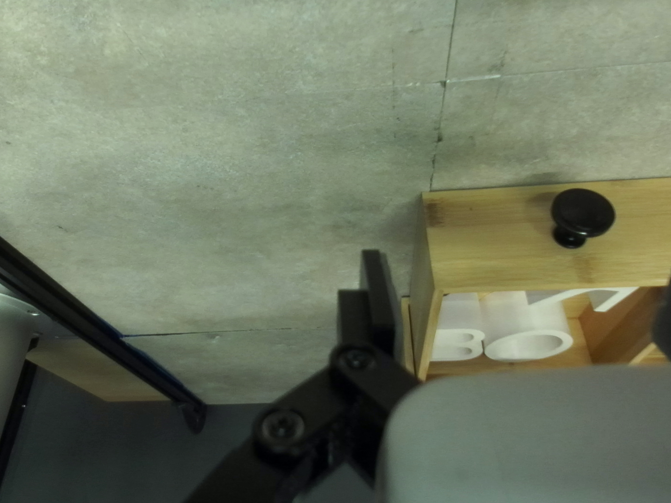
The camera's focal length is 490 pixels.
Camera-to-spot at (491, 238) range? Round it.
About 29 centimeters
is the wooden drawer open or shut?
it's open
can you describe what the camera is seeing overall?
a black and grey gripper is over a mottled grey surface with visible seams. on the right there's a light wooden drawer with a round black knob and some white hollow pieces inside. a dark bar runs diagonally along the left side.
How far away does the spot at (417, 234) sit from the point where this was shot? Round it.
About 35 centimeters
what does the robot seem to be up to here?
it looks like the gripper is working near an open wooden drawer, perhaps to close it or get at what's inside.
